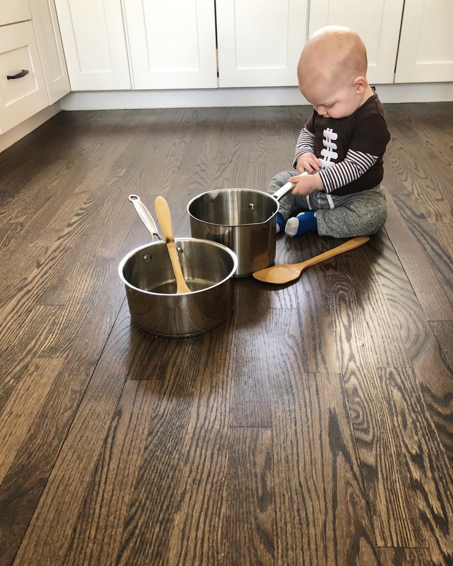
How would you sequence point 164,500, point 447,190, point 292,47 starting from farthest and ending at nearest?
point 292,47
point 447,190
point 164,500

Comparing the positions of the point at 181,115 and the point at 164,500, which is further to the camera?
the point at 181,115

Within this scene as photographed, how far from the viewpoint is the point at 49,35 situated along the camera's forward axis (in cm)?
225

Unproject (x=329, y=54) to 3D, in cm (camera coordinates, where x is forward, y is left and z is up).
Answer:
(109, -21, 47)

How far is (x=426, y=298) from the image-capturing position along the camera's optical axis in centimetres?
104

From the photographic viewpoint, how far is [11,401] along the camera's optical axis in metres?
0.83

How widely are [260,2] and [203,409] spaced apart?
6.44 feet

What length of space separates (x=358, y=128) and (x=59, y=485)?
0.93 metres

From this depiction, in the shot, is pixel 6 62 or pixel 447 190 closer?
pixel 447 190

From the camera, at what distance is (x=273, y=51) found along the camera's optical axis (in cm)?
230

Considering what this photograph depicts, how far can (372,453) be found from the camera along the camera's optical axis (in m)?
0.71

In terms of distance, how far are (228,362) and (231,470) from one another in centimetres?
22

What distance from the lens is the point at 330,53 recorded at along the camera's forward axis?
3.56ft

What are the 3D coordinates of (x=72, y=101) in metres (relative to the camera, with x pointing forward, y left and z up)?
(2.53, 0.73, 0.86)

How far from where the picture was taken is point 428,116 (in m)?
2.22

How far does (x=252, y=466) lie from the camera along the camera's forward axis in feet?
2.29

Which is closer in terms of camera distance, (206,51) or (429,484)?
(429,484)

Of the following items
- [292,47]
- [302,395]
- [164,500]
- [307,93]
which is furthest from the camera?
[292,47]

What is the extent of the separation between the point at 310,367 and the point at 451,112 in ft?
6.00

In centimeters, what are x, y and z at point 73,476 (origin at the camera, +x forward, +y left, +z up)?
(70, 20, -25)

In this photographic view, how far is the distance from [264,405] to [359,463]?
0.16 metres

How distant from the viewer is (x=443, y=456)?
704 mm

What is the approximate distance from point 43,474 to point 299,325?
1.62 feet
